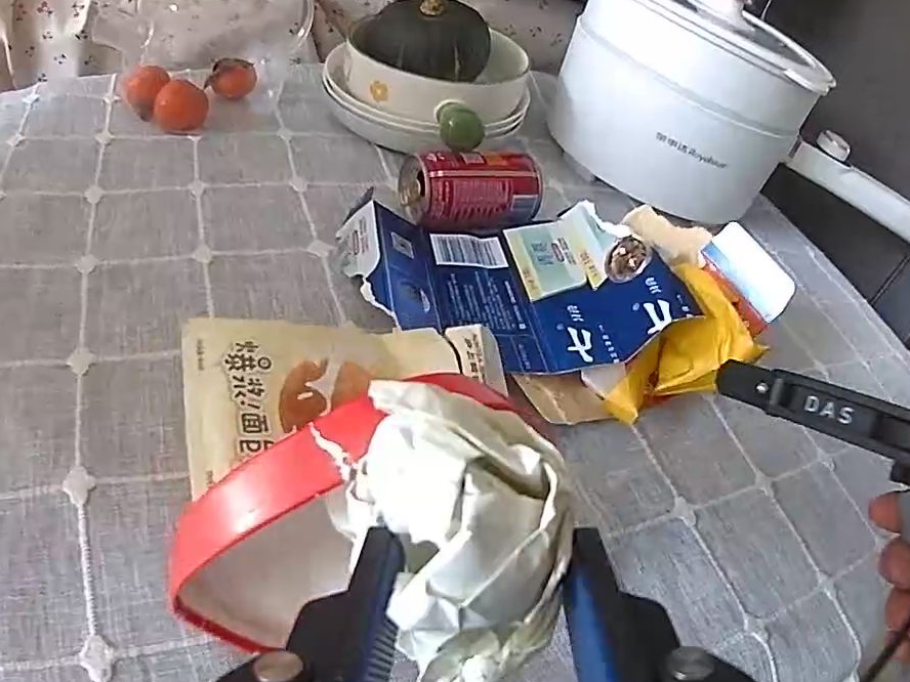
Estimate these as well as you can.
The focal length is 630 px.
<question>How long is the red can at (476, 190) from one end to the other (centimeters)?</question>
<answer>9.5 centimeters</answer>
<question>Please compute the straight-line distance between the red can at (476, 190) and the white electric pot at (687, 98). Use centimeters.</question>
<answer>18.8 centimeters</answer>
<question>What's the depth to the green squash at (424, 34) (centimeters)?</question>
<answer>41.2 centimeters</answer>
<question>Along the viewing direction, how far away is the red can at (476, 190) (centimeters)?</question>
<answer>38.5 centimeters</answer>
